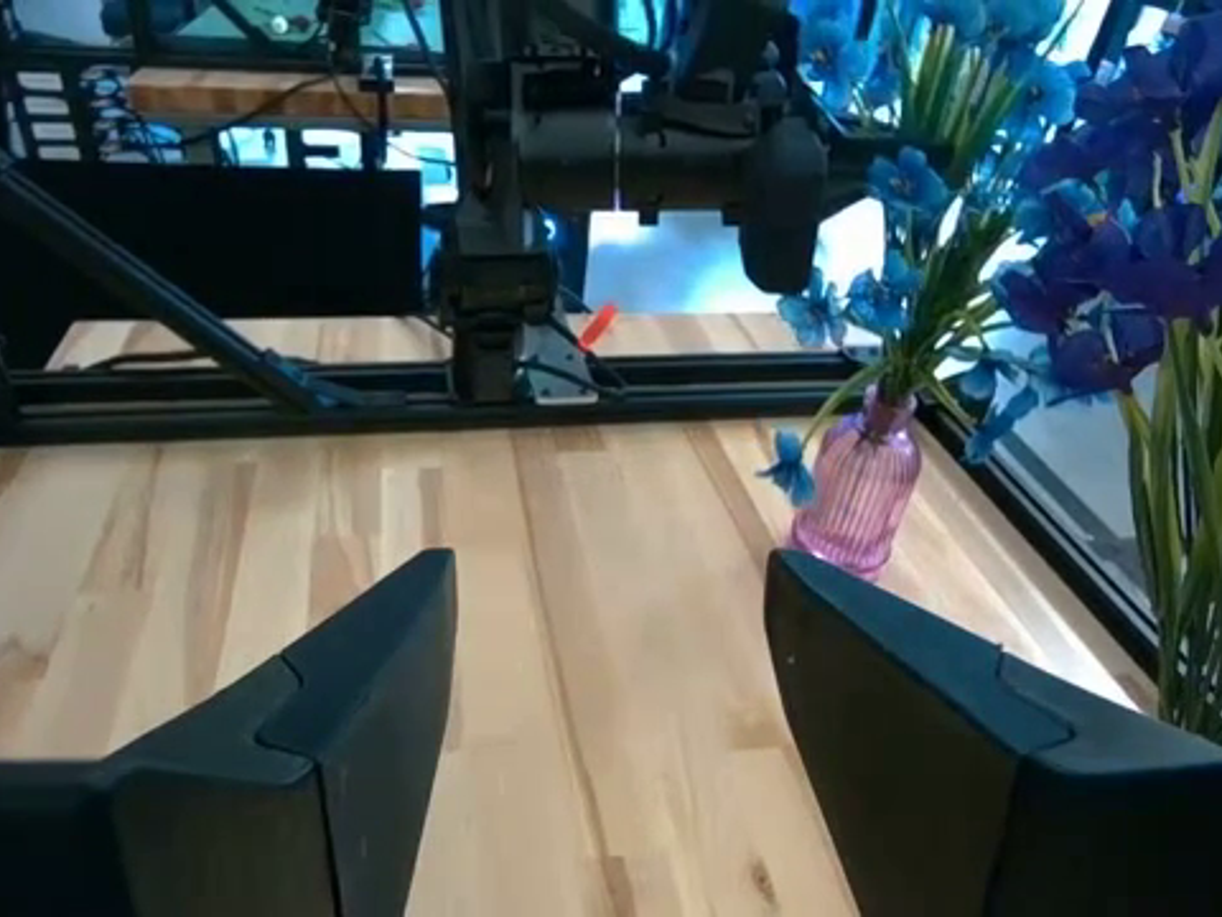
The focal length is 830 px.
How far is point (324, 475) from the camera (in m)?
0.593
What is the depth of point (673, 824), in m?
0.397
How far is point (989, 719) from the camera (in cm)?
6.5
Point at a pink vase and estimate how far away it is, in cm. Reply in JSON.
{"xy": [866, 469], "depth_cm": 49.3}
